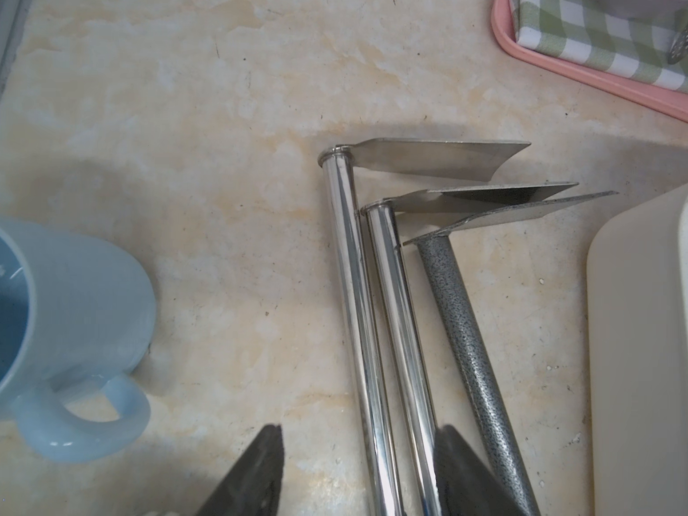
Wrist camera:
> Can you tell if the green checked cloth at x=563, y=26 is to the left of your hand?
No
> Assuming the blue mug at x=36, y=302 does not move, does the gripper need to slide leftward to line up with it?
Yes
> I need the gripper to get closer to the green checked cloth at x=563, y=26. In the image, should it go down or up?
Up
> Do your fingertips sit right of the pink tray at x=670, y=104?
No
